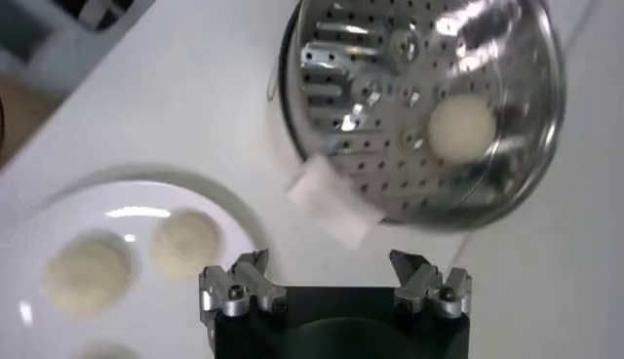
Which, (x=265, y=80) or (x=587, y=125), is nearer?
(x=265, y=80)

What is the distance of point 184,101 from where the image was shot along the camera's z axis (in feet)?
1.399

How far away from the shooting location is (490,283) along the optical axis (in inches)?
21.40

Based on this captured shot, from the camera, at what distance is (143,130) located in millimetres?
410

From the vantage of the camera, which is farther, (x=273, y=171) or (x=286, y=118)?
(x=273, y=171)

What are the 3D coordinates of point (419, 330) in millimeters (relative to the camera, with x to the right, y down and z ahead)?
(45, 65, 138)

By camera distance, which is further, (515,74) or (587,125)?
(587,125)

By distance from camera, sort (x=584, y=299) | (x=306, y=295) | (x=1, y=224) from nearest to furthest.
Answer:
(x=306, y=295) < (x=1, y=224) < (x=584, y=299)

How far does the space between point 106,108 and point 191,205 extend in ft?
0.530

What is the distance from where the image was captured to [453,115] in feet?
1.137

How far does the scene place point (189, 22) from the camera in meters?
0.435

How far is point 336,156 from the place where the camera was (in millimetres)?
331

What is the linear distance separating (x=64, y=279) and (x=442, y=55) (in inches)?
20.16

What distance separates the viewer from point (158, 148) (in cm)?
41.3

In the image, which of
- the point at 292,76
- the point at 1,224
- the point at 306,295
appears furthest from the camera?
the point at 1,224

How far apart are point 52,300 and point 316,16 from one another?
0.434 metres

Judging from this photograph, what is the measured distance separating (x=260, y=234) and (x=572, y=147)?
0.614m

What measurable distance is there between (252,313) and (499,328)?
0.554 m

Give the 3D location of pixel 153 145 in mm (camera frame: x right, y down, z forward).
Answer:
(-210, -45, 412)

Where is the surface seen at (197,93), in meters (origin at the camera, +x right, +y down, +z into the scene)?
(-0.161, -0.119, 0.432)

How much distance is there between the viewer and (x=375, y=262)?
0.489m

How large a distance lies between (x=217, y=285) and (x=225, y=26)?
1.329 feet

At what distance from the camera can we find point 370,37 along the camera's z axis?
1.144 feet
